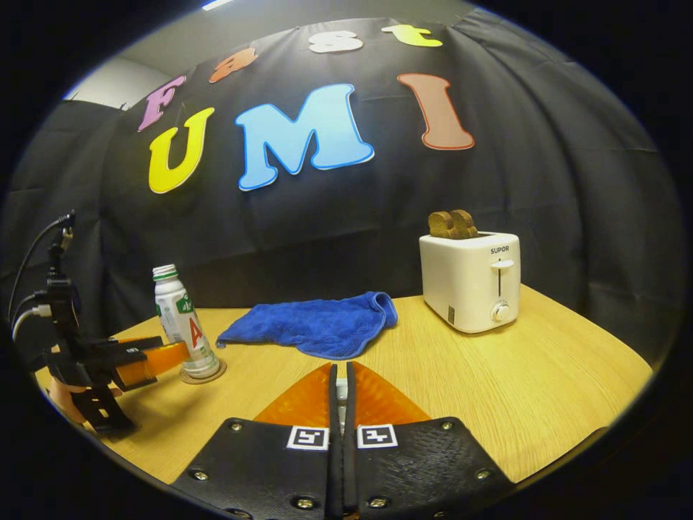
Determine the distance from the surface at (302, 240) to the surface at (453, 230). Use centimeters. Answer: around 33.8 centimeters
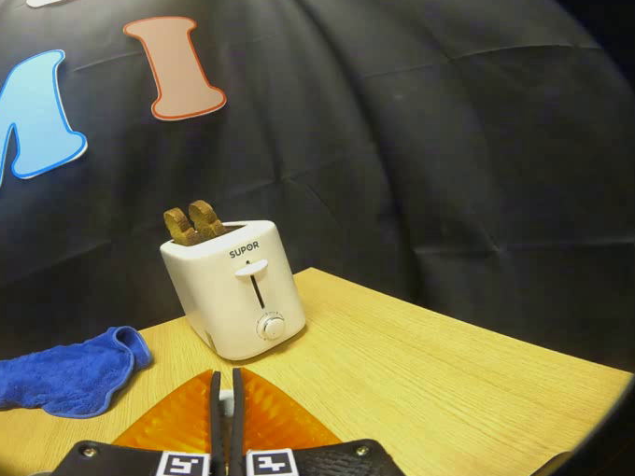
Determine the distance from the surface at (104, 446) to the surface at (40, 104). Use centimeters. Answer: around 60.3 centimeters
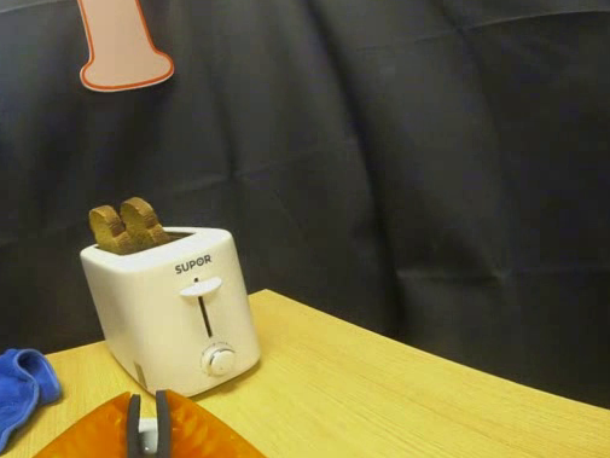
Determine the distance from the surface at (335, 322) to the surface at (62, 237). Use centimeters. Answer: around 38.8 centimeters
